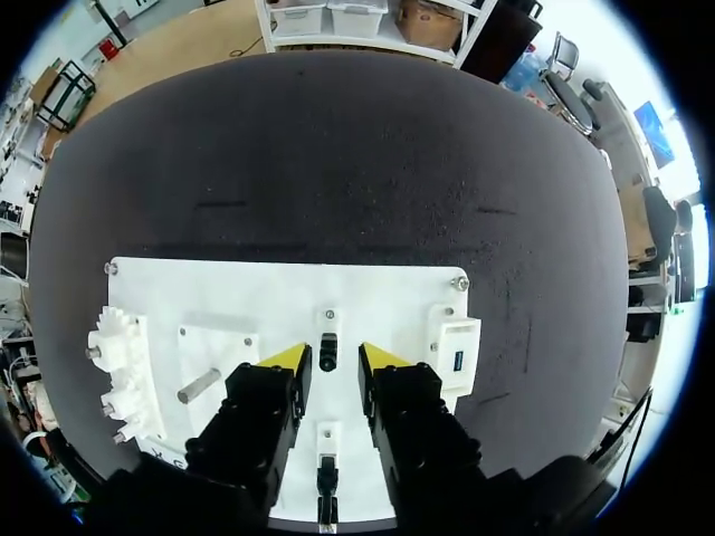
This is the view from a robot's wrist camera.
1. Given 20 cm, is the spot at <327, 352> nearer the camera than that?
yes
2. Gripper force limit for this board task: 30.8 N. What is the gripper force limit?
The gripper force limit is 30.8 N.
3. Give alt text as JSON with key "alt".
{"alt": "Fisheye view of a robot gripper over a white board with parts mounted on it, on a dark table in a cluttered room"}
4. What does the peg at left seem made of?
metal
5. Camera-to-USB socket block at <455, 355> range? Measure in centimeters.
12.1
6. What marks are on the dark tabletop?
dark scuffs and scratches
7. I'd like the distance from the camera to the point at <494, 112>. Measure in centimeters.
17.5
